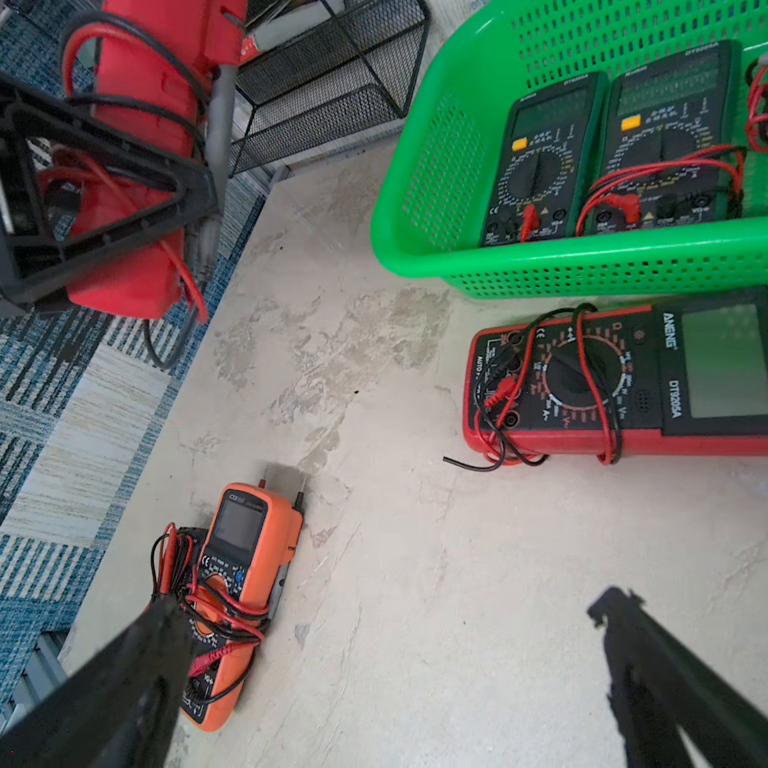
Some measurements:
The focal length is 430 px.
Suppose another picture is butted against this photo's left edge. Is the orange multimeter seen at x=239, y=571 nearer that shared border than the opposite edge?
yes
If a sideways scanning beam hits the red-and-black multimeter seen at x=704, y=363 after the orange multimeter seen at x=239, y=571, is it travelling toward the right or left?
right
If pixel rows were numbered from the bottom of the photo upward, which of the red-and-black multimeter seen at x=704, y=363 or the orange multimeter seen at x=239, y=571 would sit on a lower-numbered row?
the orange multimeter
